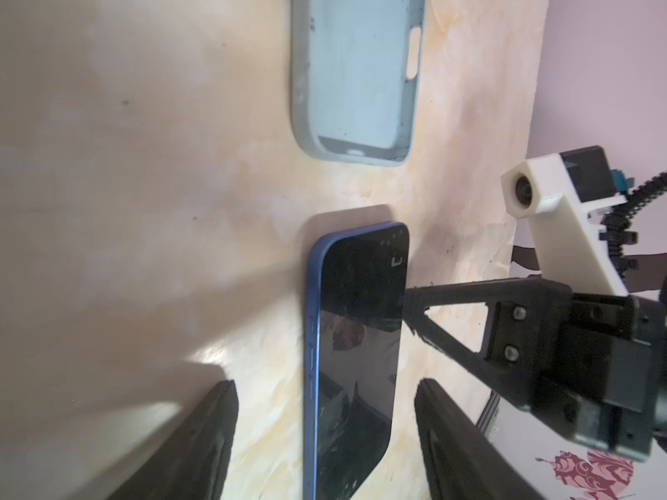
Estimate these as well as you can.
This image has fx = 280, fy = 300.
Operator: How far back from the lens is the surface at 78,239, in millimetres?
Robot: about 61 mm
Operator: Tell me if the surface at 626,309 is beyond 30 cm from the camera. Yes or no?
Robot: no
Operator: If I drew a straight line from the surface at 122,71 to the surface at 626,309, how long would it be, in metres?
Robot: about 0.210 m
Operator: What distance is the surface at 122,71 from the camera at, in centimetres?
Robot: about 6.1 cm
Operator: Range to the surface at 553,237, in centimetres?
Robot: about 18.2 cm
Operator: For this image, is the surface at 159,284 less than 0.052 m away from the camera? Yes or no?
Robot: no
